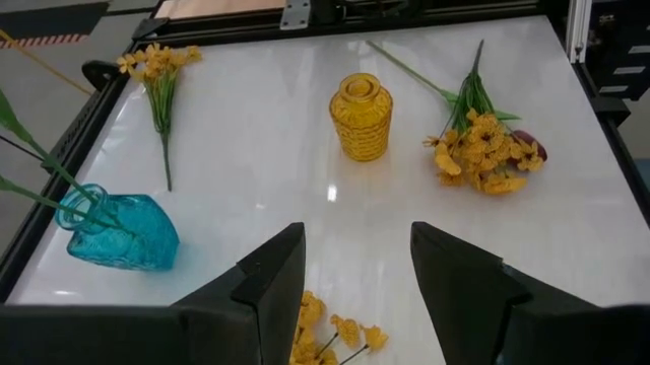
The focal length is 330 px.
- the spot at column 425, row 77 z-depth (metres): 0.493
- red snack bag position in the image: Not in frame.
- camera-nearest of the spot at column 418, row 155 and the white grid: No white grid visible.
- yellow spray in view: Yes.
- yellow vase (x, y): column 362, row 116
